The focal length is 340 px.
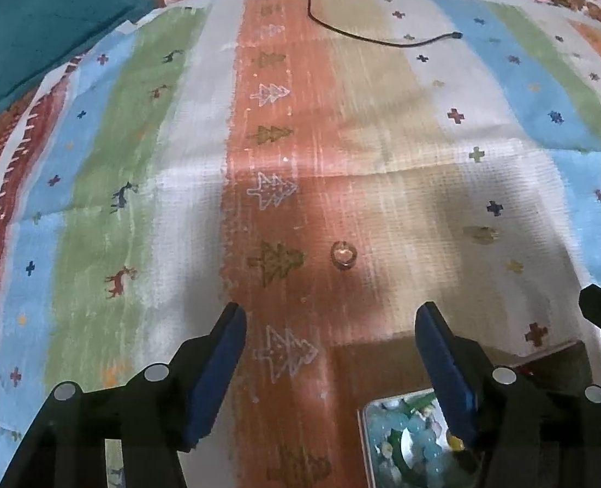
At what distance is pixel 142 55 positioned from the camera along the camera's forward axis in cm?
40.2

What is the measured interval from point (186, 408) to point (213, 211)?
21.4 centimetres

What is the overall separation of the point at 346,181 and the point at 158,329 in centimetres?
19.3

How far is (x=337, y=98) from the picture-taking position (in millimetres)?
323

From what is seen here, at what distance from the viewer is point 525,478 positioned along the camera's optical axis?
0.040m

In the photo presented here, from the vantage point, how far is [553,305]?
20.9 cm

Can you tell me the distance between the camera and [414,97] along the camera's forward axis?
12.39 inches

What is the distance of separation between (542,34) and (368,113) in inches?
16.90

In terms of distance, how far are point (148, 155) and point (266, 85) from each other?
0.483ft

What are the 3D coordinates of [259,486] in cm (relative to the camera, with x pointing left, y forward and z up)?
(3.0, 17.3, -15.5)

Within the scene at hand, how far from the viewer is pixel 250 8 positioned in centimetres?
42.7

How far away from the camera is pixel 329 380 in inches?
8.14

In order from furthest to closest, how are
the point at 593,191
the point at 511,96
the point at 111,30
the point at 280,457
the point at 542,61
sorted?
the point at 111,30 → the point at 542,61 → the point at 511,96 → the point at 593,191 → the point at 280,457

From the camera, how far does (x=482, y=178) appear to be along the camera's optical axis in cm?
26.7

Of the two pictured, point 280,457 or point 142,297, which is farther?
point 142,297

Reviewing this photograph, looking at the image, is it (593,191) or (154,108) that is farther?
(154,108)

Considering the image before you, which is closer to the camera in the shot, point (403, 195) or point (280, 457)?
point (280, 457)

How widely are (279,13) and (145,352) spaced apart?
46.5 cm

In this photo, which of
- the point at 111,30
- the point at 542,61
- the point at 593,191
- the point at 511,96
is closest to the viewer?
the point at 593,191

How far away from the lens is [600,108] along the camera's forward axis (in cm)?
29.9

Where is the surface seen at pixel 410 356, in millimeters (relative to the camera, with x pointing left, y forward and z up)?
(-74, 212, -78)

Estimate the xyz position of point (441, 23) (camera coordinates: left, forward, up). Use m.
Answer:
(-0.202, 0.384, 0.324)
